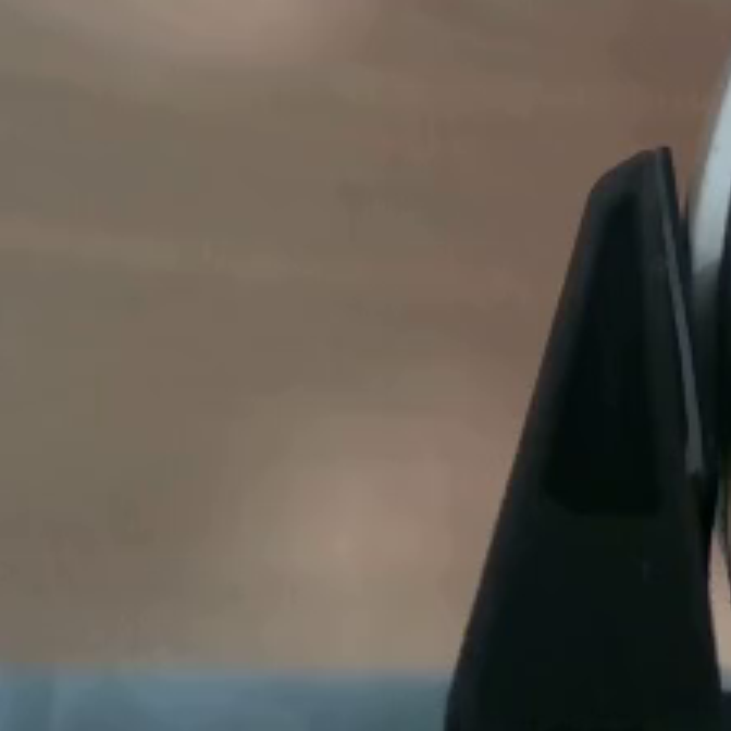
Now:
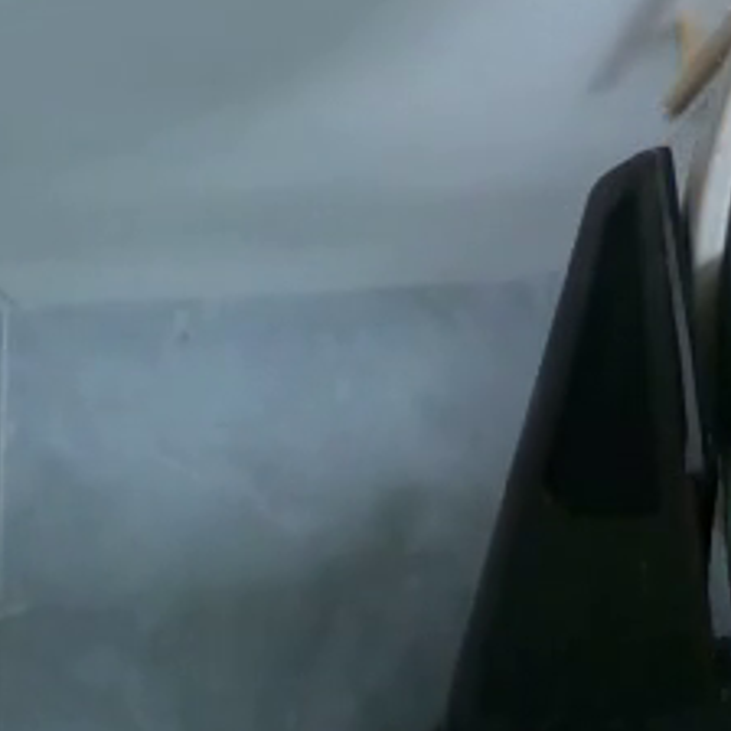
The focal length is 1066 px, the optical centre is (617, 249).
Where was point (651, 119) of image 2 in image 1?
out of view
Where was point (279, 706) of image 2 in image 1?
out of view
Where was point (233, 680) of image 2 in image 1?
out of view
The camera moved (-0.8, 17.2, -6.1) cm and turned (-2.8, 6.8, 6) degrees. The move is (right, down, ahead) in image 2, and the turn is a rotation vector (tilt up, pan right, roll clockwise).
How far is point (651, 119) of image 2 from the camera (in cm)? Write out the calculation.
Match in image 1: out of view, so can't triangulate
Estimated depth ≈ 52.4 cm
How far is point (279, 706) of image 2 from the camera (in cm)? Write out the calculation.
Match in image 1: out of view, so can't triangulate
Estimated depth ≈ 85.8 cm
